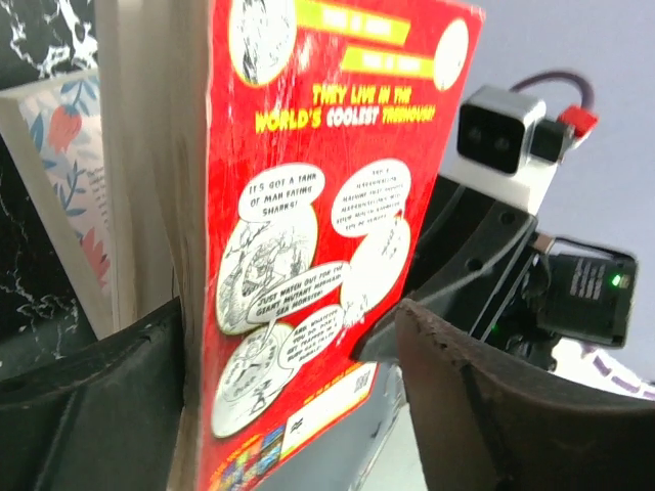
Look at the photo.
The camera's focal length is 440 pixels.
Please say distance from gripper finger tip until the red book near <337, 74>. Answer in a sentence.
Answer: It measures 73 mm.
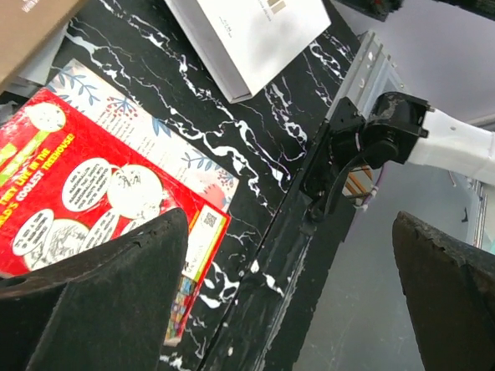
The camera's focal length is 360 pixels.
Please say distance from gripper finger tip until the white book near <250, 15>. Answer in a sentence.
Answer: It measures 346 mm.
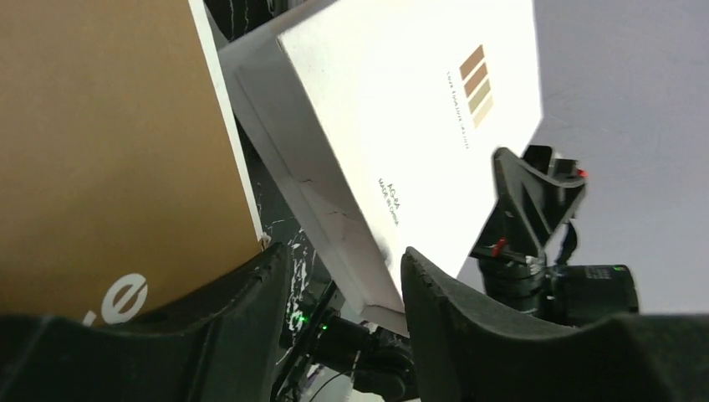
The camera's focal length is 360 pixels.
Please say distance from gripper finger tip until the white book near <382, 90>. Answer in a sentence.
Answer: It measures 65 mm.
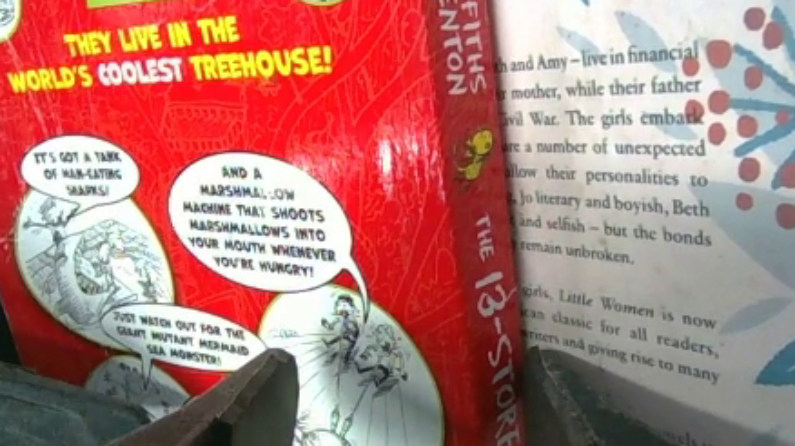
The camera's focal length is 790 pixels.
Please say distance from gripper finger tip until the red book near <202, 8>. Answer in a sentence.
Answer: It measures 75 mm.
